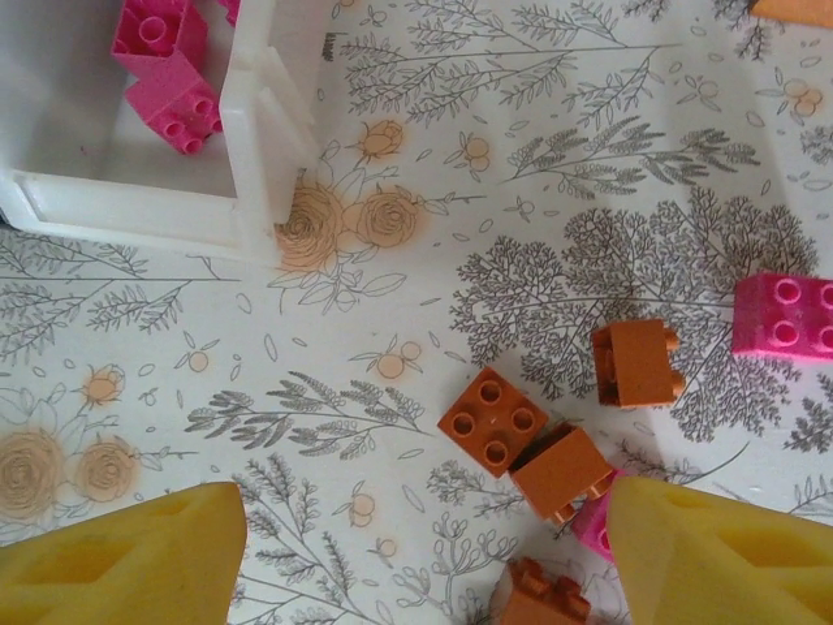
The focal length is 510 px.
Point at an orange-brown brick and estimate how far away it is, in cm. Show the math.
Pixel: (492, 422)
Edges: (466, 452), (519, 391)
Size in pixels = √((519 − 466)² + (452 − 391)²) = 81 px
Actual size ≈ 3.1 cm
Distance from the camera = focal length × actual size ÷ size in pixels = 510 × 3.1 ÷ 81 = 19.5 cm
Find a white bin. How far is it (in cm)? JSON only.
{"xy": [56, 188], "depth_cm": 20.2}
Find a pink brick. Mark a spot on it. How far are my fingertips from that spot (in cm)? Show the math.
Where the fingertips would meet: pixel (426, 505), depth ≈ 9.3 cm
Pink brick: pixel (782, 311), depth ≈ 19.2 cm
Forward = object depth − fingertip depth = 19.2 − 9.3 = 9.9 cm
Right of the fingertips ≈ 13.7 cm
Down from the fingertips ≈ -3.6 cm
Distance = √(forward² + right² + down²) = √(9.9² + 13.7² + (-3.6)²) = 17.3 cm
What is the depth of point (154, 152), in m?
0.249
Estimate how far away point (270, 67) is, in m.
0.170
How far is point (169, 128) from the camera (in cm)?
22.4
